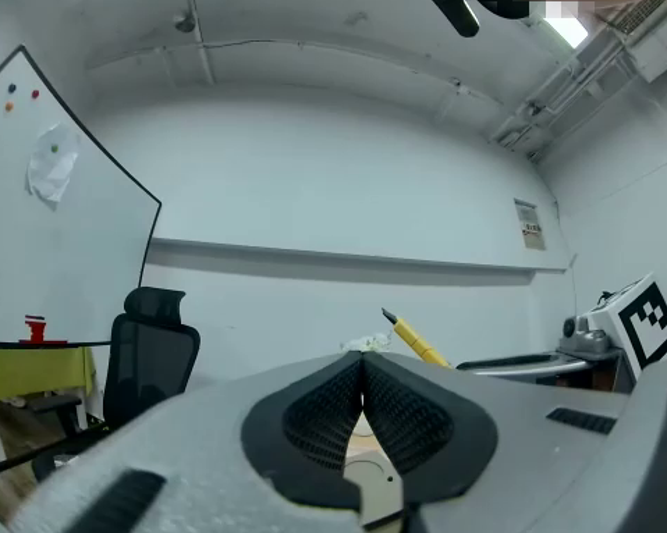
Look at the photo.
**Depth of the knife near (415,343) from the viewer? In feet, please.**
The camera is separated from the knife near (415,343) by 0.6 ft.

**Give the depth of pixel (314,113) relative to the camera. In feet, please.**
Seen from the camera, pixel (314,113) lies at a depth of 5.0 ft.

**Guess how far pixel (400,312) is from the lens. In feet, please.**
Looking through the camera, pixel (400,312) is about 4.6 ft away.

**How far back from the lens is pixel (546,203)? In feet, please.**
Relative to the camera, pixel (546,203) sits at a depth of 5.7 ft.

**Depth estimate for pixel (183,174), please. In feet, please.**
The photo places pixel (183,174) at a depth of 4.2 ft.

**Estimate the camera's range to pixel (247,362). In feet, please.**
Pixel (247,362) lies at roughly 4.0 ft from the camera.

